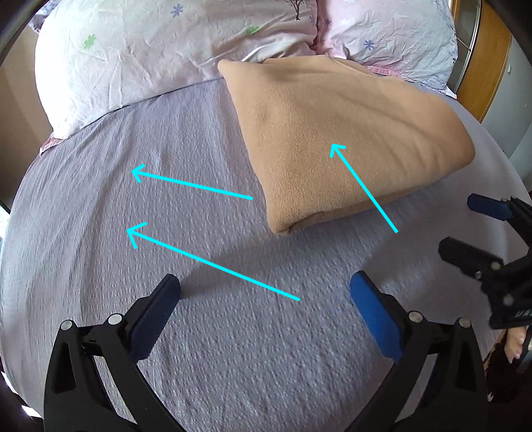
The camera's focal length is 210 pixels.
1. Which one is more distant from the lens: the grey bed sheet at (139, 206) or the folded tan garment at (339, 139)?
grey bed sheet
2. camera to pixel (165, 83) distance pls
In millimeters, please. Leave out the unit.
229
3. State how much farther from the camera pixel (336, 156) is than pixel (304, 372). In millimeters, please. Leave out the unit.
24
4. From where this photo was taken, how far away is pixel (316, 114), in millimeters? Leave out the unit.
121
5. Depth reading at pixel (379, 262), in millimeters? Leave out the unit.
119
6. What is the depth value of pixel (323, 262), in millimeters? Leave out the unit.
120
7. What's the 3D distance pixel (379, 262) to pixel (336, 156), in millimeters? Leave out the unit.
75
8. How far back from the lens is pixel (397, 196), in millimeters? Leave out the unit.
126
